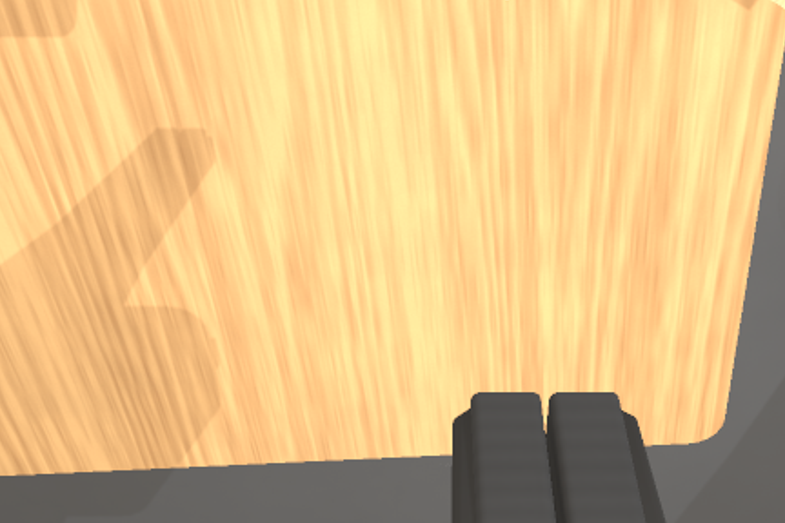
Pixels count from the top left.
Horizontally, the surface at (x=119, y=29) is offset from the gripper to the left.
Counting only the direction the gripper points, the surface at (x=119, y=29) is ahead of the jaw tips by 0.262 m.
